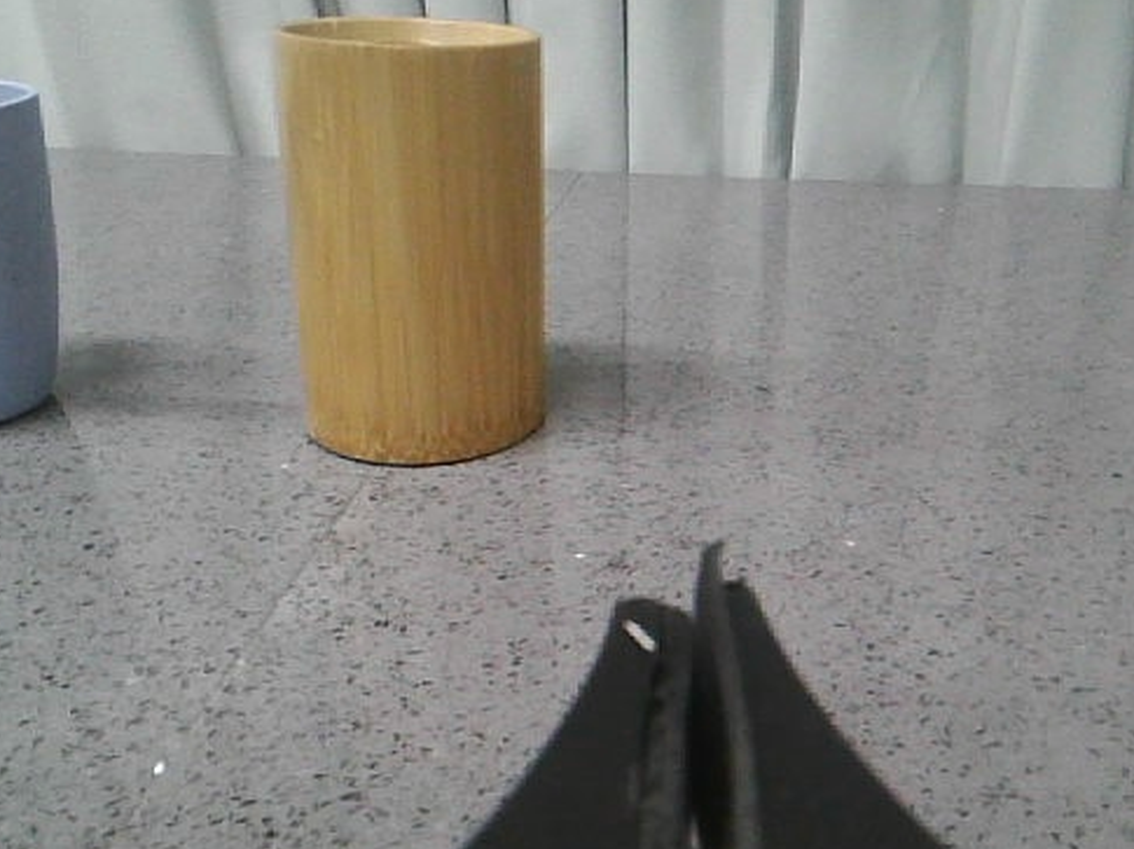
How wide is the bamboo holder at <410, 118> from the gripper's point of view? (in millimetres) Digits only. -> 76
The bamboo holder at <410, 118> length? (in millimetres) Digits only. -> 149
